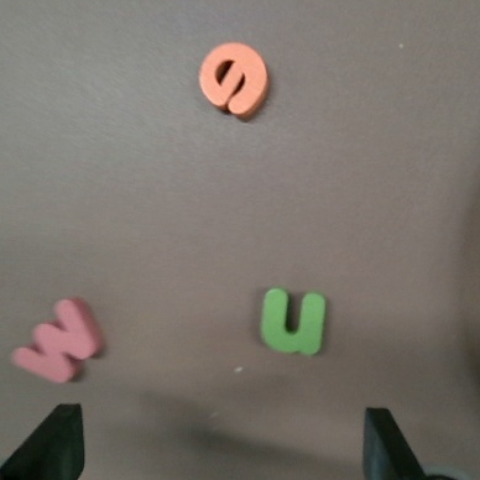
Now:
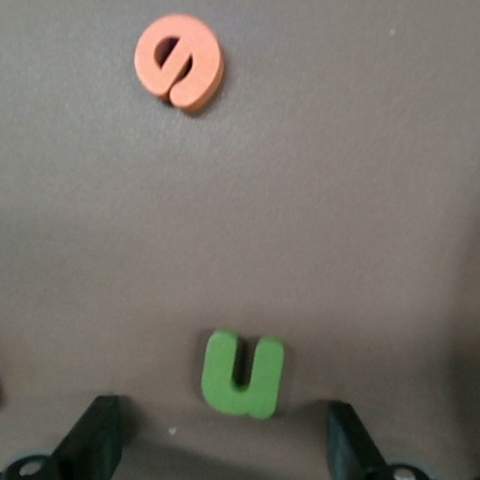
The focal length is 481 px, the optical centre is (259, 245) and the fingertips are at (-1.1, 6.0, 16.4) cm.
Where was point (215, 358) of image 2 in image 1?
[271, 309]
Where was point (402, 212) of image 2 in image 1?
[415, 188]
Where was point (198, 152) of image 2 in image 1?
[251, 149]
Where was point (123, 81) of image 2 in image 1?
[189, 95]
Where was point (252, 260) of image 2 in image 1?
[297, 232]
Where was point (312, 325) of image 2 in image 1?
[346, 282]
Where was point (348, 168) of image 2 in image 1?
[369, 156]
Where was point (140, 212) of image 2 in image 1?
[207, 198]
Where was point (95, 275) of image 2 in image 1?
[174, 249]
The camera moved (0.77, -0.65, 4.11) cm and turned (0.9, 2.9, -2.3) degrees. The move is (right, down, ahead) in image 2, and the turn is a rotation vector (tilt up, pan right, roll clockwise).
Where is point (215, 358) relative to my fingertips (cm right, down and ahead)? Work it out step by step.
Same point in image 1: (271, 309)
Lens distortion: small
With the camera's turn undone = (271, 309) rotated by (-0.9, -2.9, 2.3) degrees = (244, 317)
Disparity in y = 317 − 358 = -41 px
Pixels from centre = 317 − 245 = 72 px
Depth = (focal length × move down − pixels from centre × move ahead) ÷ disparity = (481 × (-0.65) − 72 × 4.11) ÷ (-41) = (-312.65 − 295.92) ÷ (-41) = -608.57 ÷ (-41) = 14.8 cm
Right of the camera = (x − centre x) × depth ÷ focal length = (215 − 259) × 14.8 ÷ 481 = -1.4 cm
Down from the camera = (y − centre y) × depth ÷ focal length = (358 − 245) × 14.8 ÷ 481 = 3.5 cm
Offset = (right, down, depth) − fingertips = (-1.4, 3.5, 14.8) − (-1.1, 6.0, 16.4) = (-0.3, -2.5, -1.6) cm
Is that point where the fingertips would close? no
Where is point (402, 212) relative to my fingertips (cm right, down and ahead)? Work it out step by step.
Same point in image 1: (415, 188)
Lens distortion: small
With the camera's turn undone = (415, 188) rotated by (-0.9, -2.9, 2.3) degrees = (390, 202)
Disparity in x = 390 − 402 = -12 px
Pixels from centre = 390 − 259 = 131 px
Depth = (focal length × move right − pixels from centre × move ahead) ÷ disparity = (481 × 0.77 − 131 × 4.11) ÷ (-12) = (370.37 − 538.41) ÷ (-12) = -168.04 ÷ (-12) = 14.0 cm
Right of the camera = (x − centre x) × depth ÷ focal length = (402 − 259) × 14.0 ÷ 481 = 4.2 cm
Down from the camera = (y − centre y) × depth ÷ focal length = (212 − 245) × 14.0 ÷ 481 = -1.0 cm
Offset = (right, down, depth) − fingertips = (4.2, -1.0, 14.0) − (-1.1, 6.0, 16.4) = (5.3, -7.0, -2.4) cm
Is that point where the fingertips would close? no
